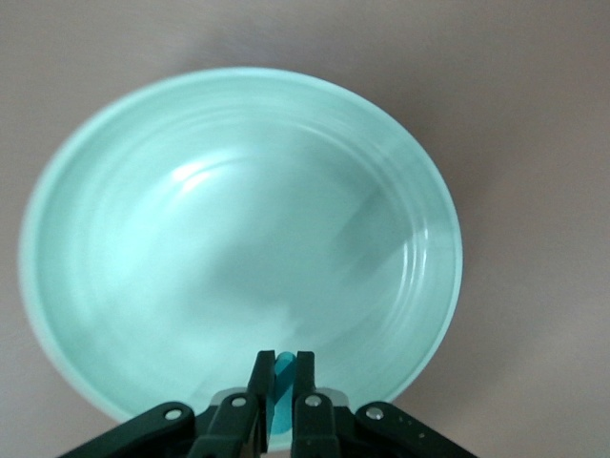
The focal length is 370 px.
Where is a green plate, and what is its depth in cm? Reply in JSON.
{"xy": [125, 172], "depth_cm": 16.1}
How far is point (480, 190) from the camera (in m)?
0.20
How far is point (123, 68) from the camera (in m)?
0.16
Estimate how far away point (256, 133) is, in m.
0.17
